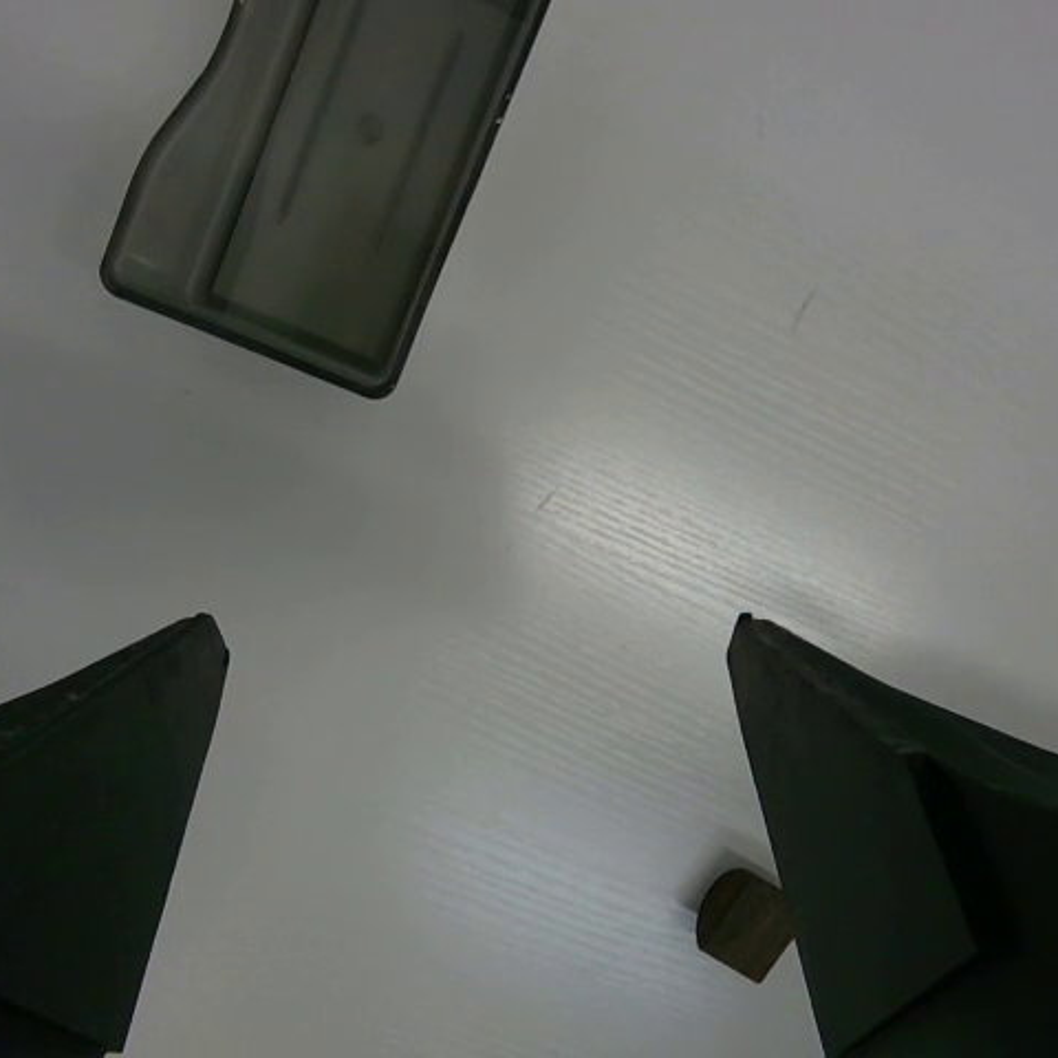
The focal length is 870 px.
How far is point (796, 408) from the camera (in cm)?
30.6
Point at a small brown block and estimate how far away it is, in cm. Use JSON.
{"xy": [746, 924], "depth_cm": 31.7}
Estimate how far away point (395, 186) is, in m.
0.28
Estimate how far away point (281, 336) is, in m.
0.28
